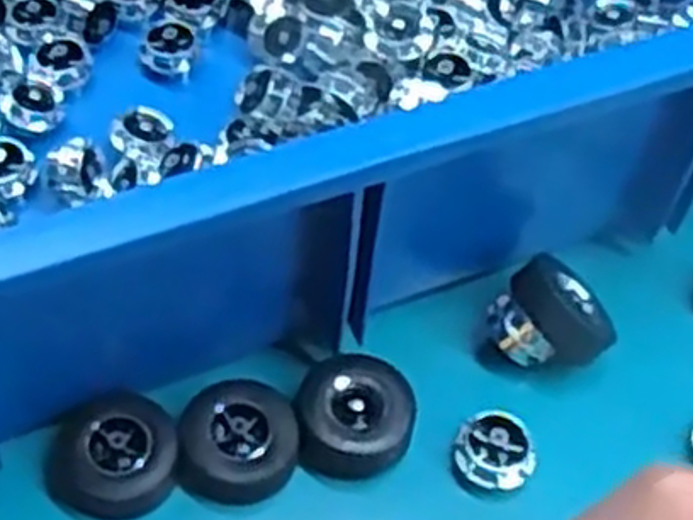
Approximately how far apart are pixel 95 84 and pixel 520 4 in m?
0.177

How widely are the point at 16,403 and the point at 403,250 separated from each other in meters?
0.140

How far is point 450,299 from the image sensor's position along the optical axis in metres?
0.430

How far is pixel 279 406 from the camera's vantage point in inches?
15.40

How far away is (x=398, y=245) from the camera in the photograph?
0.416m

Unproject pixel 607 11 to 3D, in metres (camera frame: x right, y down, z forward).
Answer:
(0.108, -0.104, 0.500)

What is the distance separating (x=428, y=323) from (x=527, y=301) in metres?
0.035

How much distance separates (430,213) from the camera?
414mm

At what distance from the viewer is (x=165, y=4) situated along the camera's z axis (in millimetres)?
493

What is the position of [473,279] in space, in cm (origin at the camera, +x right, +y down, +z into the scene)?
(4.5, 0.7, 43.5)

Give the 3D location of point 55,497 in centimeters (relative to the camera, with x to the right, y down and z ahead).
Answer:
(-9.3, 7.5, 38.2)

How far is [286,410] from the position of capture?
39.1 cm

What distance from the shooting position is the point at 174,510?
0.389m

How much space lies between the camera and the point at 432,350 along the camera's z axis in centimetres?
42.2

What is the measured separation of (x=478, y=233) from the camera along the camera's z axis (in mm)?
432
